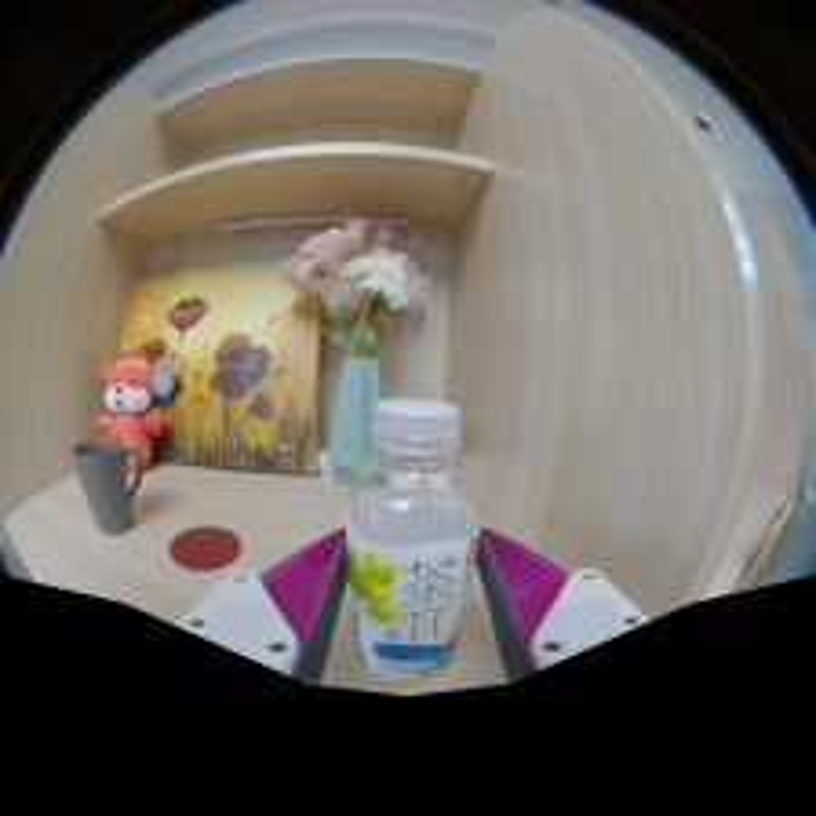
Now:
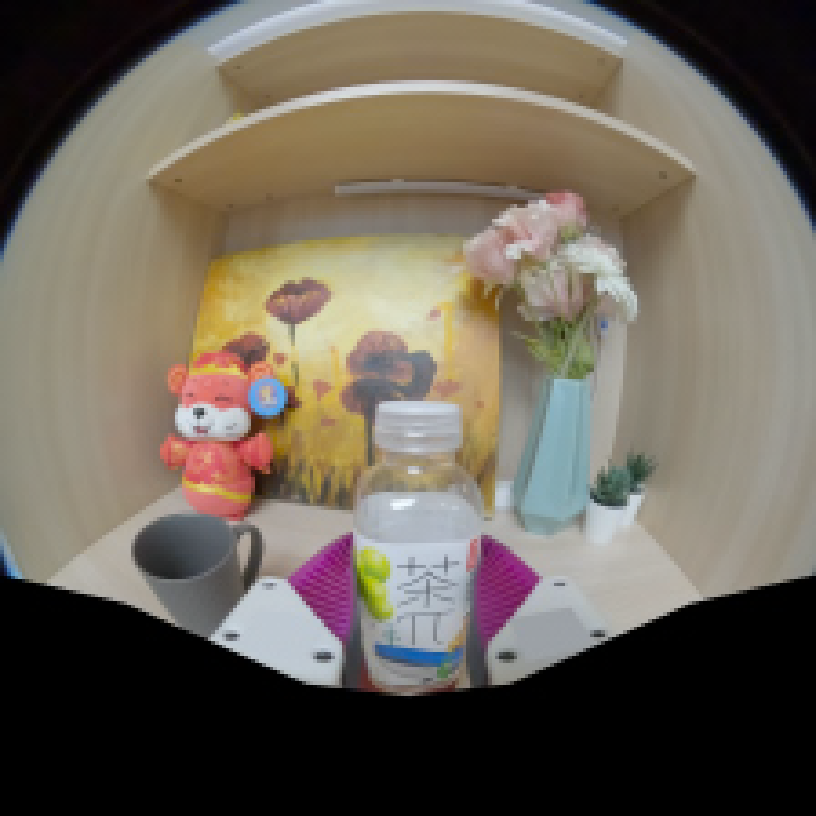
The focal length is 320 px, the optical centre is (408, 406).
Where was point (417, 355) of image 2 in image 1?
[258, 349]
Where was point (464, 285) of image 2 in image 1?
[295, 296]
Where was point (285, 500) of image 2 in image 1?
[174, 462]
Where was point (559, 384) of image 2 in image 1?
[349, 362]
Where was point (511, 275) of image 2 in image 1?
[313, 284]
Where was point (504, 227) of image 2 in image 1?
[305, 251]
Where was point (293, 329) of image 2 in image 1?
[182, 334]
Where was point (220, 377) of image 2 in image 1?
[133, 366]
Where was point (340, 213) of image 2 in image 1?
[224, 244]
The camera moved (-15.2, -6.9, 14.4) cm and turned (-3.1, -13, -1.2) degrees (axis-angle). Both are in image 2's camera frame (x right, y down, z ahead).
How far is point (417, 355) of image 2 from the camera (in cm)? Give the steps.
Same point in image 1: (258, 349)
Lens distortion: too large to triangulate
Depth ≈ 41.4 cm
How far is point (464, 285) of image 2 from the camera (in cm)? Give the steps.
Same point in image 1: (295, 296)
Lens distortion: too large to triangulate
Depth ≈ 40.9 cm
